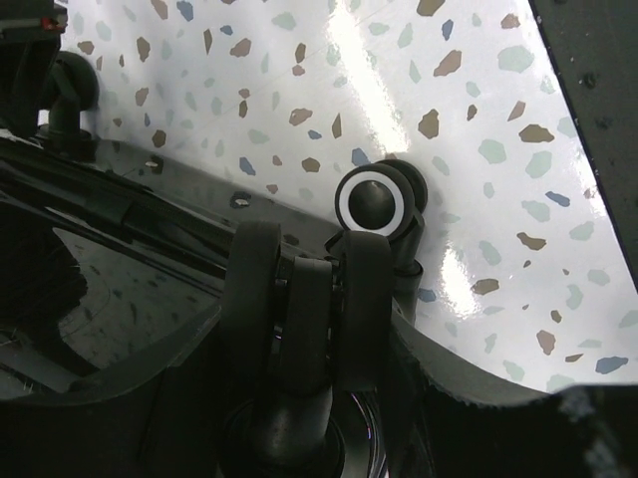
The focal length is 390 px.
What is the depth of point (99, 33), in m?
0.352
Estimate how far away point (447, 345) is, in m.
0.322
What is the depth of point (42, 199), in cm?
25.4
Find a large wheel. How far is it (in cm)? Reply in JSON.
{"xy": [246, 326], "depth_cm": 11.0}
